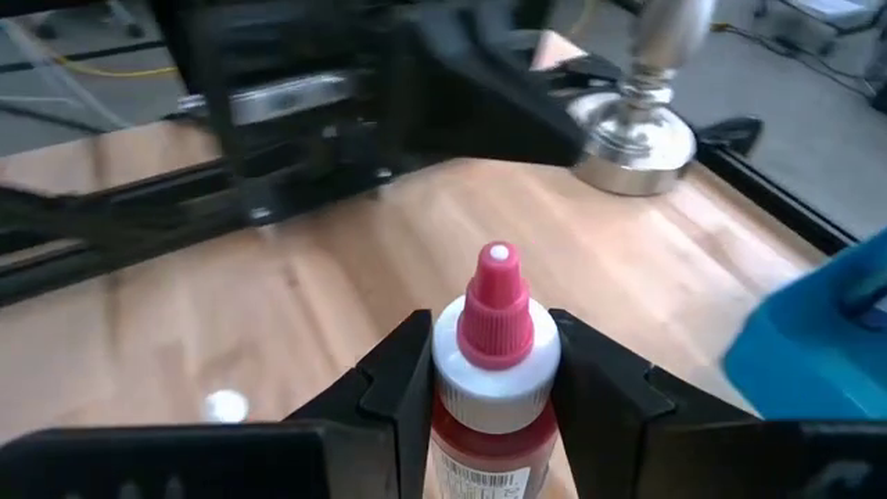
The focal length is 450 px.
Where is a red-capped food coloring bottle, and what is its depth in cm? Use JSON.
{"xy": [496, 340], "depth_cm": 8.1}
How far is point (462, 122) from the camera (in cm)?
17.3
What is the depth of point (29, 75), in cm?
205.4
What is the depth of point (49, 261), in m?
0.34
